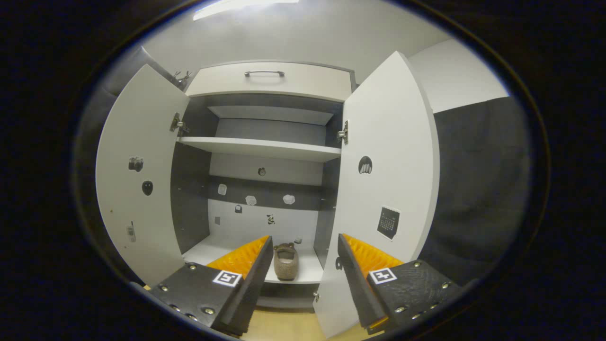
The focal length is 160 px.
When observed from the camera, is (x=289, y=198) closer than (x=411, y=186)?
No

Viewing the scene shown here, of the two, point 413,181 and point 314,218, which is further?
point 314,218

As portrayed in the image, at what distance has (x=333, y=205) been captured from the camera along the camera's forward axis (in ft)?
1.433

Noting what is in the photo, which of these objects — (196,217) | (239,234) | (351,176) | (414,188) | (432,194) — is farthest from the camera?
(239,234)

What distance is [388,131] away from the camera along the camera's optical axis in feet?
0.598

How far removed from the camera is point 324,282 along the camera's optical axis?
0.336 meters

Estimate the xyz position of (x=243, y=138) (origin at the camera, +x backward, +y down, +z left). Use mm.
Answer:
(-604, -178, 263)

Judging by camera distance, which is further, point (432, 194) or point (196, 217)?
point (196, 217)

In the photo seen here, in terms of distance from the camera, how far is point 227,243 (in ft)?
1.804

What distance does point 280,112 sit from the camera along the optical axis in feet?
1.653

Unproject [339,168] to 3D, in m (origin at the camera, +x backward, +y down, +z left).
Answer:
(-0.409, -0.017, -0.099)

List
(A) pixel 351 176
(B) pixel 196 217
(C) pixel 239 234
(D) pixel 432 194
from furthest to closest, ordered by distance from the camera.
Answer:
(C) pixel 239 234 → (B) pixel 196 217 → (A) pixel 351 176 → (D) pixel 432 194

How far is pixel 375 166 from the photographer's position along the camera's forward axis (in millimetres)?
214

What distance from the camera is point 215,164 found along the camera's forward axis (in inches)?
23.42

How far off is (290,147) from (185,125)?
35.3cm

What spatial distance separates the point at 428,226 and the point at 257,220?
0.623 metres

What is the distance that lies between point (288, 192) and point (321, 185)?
5.66 inches

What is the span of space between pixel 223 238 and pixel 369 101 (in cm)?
78.1

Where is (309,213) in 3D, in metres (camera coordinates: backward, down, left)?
(-0.631, 0.190, -0.026)

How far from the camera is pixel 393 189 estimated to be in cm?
16.7

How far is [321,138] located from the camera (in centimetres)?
64.0

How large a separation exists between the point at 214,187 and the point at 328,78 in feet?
2.144

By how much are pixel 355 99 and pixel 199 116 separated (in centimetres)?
51.0
